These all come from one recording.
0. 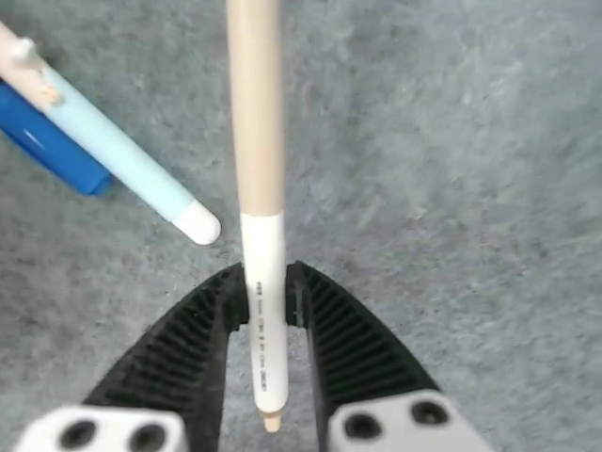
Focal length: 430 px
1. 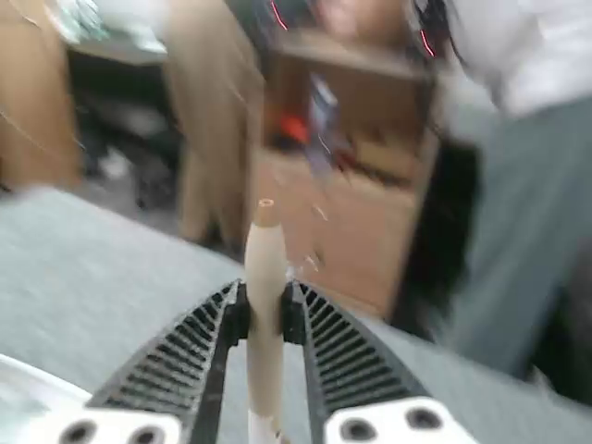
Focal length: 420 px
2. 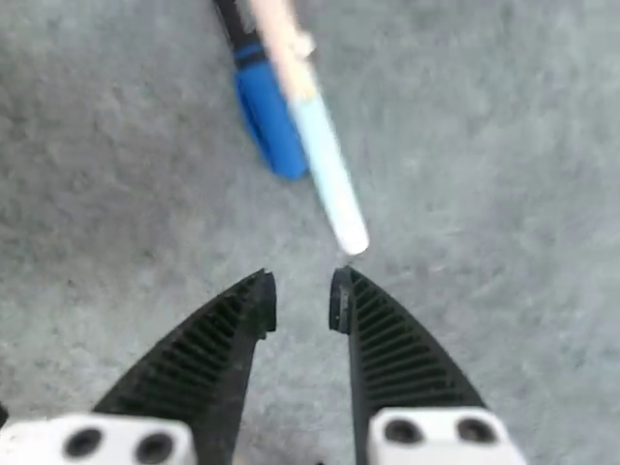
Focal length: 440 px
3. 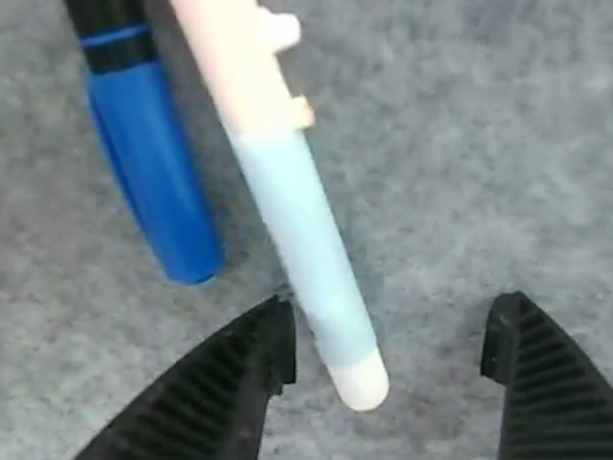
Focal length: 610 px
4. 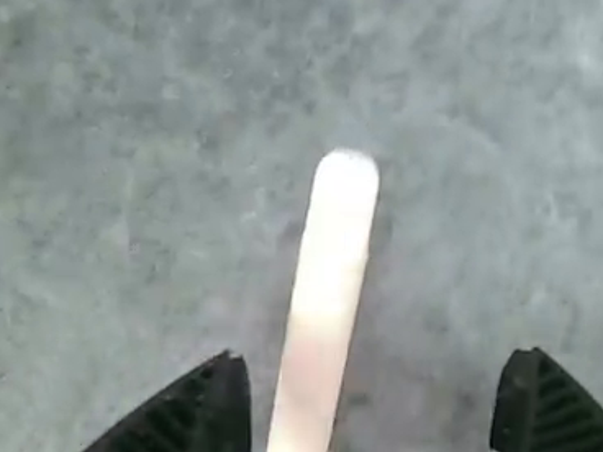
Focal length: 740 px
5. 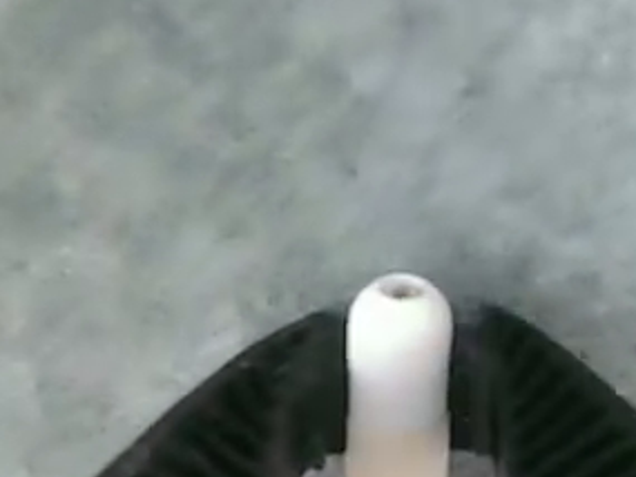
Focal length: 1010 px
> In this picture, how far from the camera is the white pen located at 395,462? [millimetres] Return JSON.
{"estimate_mm": 118}
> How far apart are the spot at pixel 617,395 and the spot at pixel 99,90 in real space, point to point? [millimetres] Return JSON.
{"estimate_mm": 62}
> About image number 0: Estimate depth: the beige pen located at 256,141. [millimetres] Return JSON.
{"estimate_mm": 103}
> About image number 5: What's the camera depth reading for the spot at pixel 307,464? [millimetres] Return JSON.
{"estimate_mm": 112}
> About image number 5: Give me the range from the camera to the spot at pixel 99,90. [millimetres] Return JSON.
{"estimate_mm": 107}
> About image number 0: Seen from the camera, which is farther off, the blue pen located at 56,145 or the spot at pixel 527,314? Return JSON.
{"estimate": "spot at pixel 527,314"}
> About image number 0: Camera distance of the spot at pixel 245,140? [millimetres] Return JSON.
{"estimate_mm": 104}
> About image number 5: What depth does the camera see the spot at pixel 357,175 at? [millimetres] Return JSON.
{"estimate_mm": 108}
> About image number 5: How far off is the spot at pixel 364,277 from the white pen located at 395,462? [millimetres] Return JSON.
{"estimate_mm": 22}
